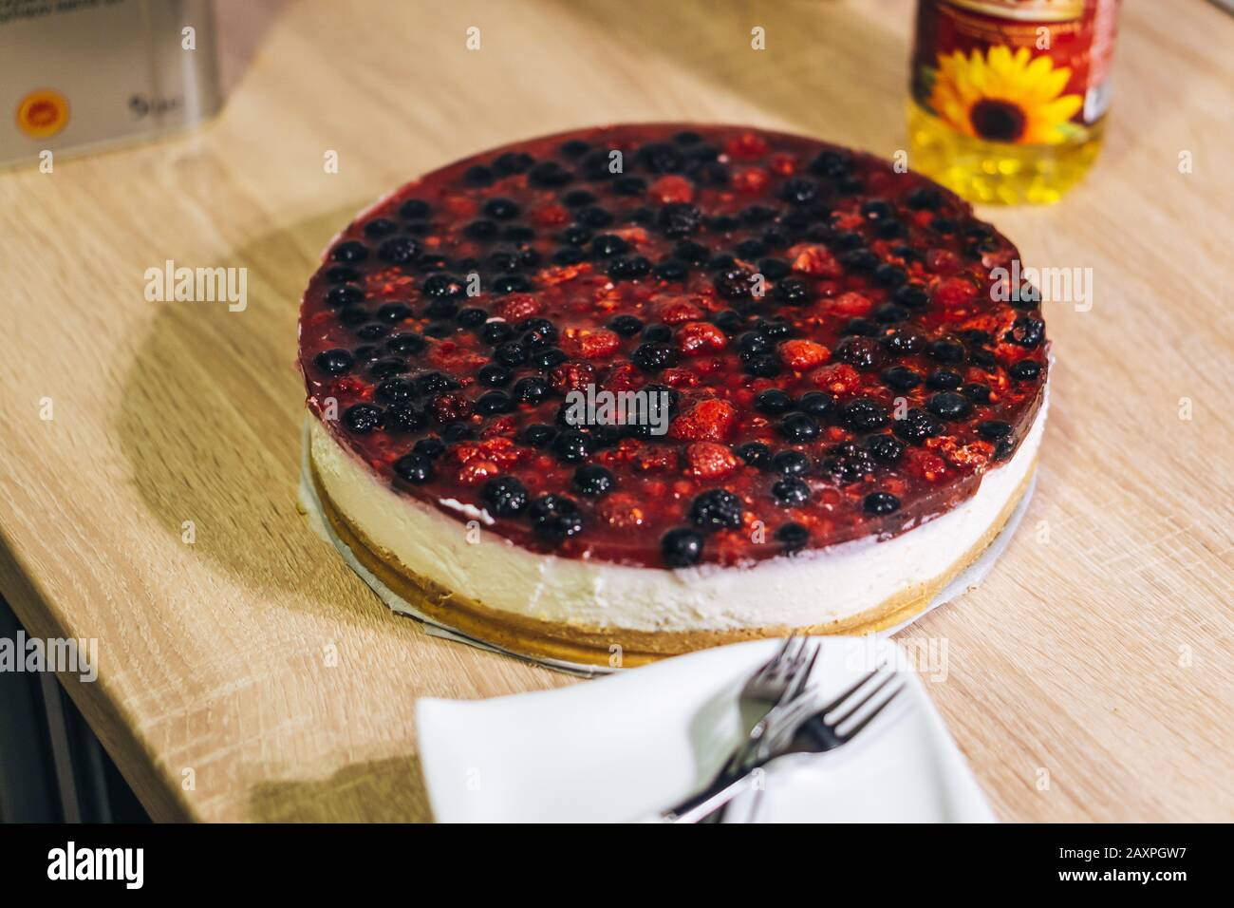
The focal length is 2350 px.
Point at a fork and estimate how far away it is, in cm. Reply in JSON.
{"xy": [793, 740], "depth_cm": 72.1}
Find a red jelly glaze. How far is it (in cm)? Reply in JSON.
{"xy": [695, 340], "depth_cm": 82.3}
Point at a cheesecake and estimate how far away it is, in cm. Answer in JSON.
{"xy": [670, 389], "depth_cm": 80.2}
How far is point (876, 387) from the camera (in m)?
0.807
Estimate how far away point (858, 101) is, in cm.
109.0
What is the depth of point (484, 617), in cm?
79.0
